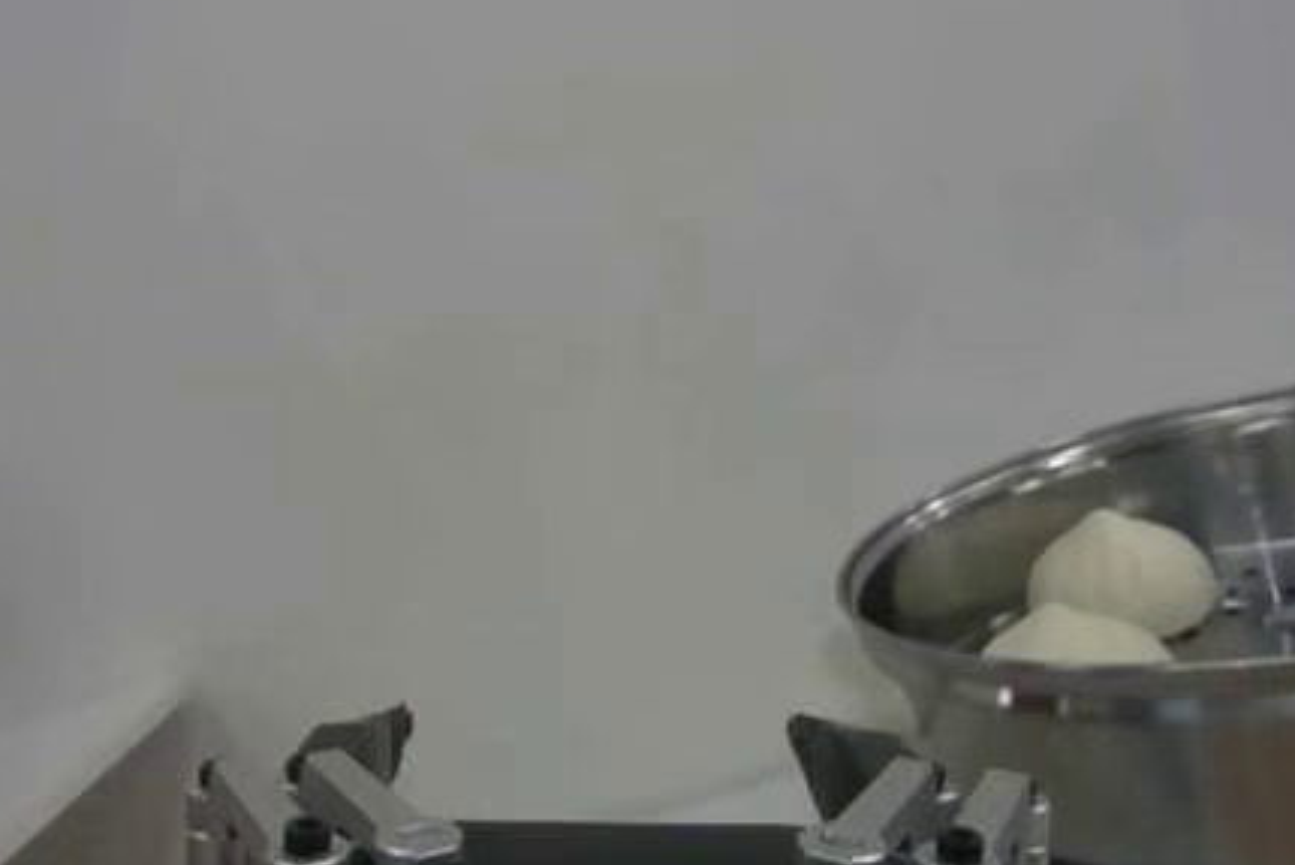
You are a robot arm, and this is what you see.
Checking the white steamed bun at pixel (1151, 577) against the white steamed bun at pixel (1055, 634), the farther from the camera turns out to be the white steamed bun at pixel (1151, 577).
